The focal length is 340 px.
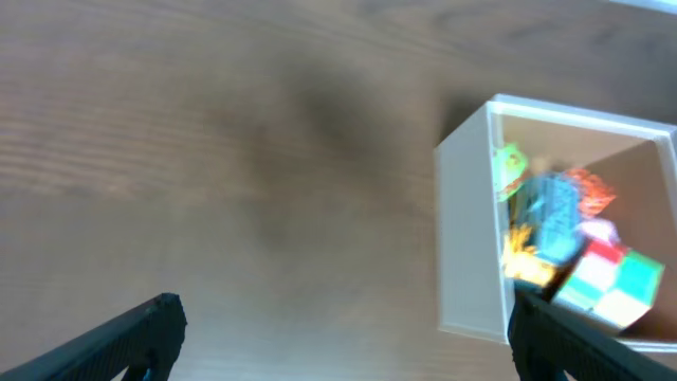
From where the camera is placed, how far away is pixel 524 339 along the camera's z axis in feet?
0.305

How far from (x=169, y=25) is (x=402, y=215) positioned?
1.023 feet

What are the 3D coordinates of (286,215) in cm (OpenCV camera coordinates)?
(-5.2, 2.3, 32.4)

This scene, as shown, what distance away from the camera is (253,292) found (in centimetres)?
30.0

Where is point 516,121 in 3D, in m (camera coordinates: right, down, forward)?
(0.156, -0.062, 0.304)

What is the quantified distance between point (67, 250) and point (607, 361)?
35.3 centimetres

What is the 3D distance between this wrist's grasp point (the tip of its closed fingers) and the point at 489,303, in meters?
0.190

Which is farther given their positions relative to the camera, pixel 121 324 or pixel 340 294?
pixel 340 294

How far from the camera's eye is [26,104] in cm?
30.8

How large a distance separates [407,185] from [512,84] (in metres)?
0.202

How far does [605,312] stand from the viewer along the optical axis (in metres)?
0.282

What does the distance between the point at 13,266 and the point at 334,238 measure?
0.262m

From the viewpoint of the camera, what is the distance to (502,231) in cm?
24.7

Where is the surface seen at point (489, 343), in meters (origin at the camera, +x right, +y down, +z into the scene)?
(0.142, 0.146, 0.327)

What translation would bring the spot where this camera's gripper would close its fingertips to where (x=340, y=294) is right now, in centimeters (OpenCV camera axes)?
(0.0, 6.1, 21.8)

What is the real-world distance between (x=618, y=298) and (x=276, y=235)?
291 mm

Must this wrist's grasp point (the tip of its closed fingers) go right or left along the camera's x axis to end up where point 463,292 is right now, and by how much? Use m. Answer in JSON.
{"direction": "right", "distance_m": 0.101}

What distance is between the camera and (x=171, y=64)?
34.5 cm

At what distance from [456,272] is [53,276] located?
13.15 inches

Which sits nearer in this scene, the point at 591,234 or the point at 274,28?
the point at 591,234

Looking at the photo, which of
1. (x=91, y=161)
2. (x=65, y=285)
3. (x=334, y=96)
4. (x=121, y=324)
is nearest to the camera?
(x=121, y=324)

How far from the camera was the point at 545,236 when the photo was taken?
0.291 meters

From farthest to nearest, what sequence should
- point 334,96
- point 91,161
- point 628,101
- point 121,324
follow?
point 628,101 > point 334,96 > point 91,161 > point 121,324

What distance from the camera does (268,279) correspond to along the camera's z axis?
0.305 metres

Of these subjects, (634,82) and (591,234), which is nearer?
(591,234)

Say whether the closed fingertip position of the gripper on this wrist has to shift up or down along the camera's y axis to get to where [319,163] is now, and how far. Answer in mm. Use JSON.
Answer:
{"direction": "up", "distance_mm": 61}

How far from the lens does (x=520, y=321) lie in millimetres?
95
